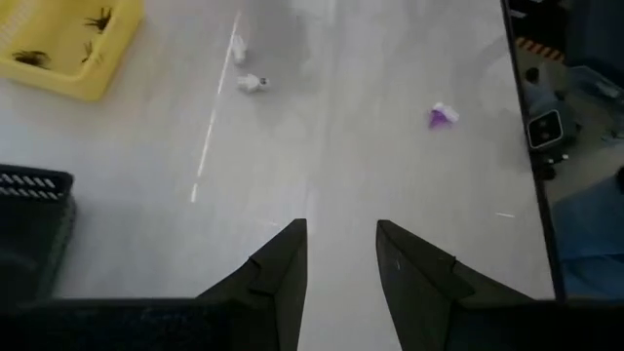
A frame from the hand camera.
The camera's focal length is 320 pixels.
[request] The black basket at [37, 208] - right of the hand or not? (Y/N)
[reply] N.
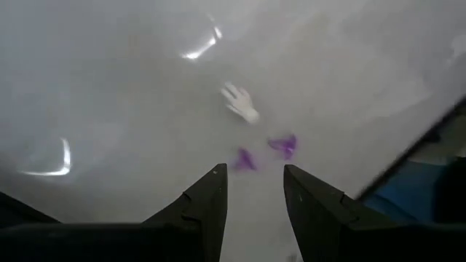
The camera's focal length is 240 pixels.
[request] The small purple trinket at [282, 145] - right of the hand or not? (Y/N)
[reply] Y.
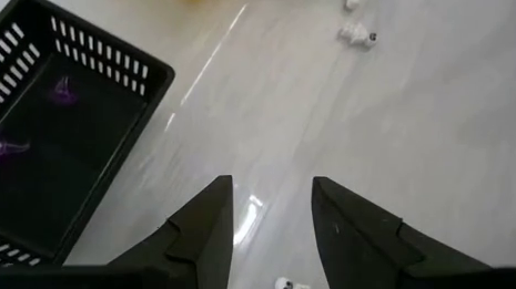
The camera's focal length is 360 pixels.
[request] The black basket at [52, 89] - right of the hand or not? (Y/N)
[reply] N.
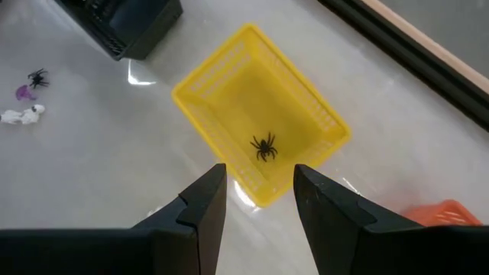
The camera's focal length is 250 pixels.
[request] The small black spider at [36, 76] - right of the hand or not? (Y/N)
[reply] N.
